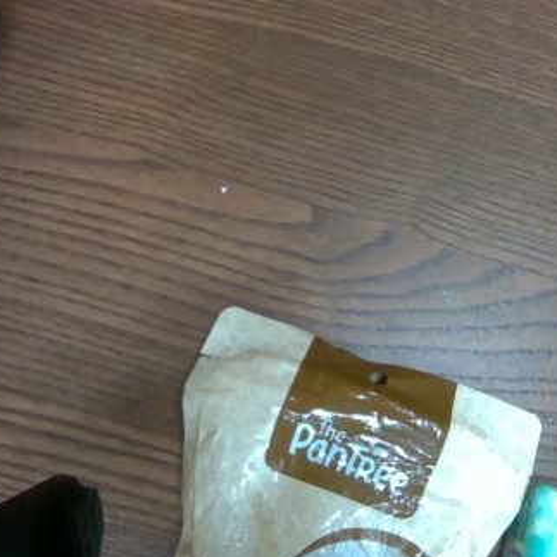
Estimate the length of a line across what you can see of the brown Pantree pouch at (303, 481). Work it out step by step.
Physical size ≈ 14.2 cm
Opposite edges: (184, 463), (516, 513)
Size in pixels = √((516 - 184)² + (513 - 463)²) = 336 px
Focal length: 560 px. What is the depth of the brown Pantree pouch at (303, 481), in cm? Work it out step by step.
Depth = focal length × physical size / size in pixels = 560 × 14.2 / 336 = 23.7 cm
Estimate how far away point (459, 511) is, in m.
0.24
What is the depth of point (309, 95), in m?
0.28
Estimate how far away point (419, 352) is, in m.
0.27
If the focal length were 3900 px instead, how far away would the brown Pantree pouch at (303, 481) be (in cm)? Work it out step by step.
Depth = focal length × physical size / size in pixels = 3900 × 14.2 / 336 = 164.8 cm
